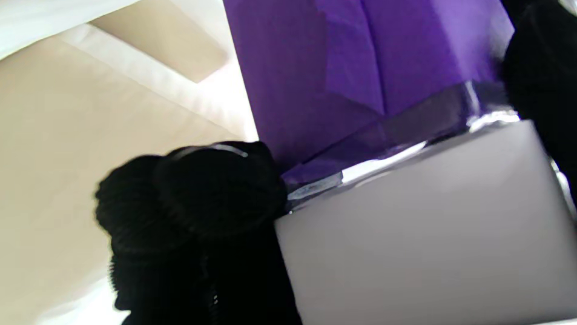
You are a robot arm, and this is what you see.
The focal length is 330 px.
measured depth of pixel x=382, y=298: 7 cm.
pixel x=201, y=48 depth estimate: 42 cm.
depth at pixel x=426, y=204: 6 cm.
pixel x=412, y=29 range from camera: 6 cm.
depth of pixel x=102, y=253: 33 cm.
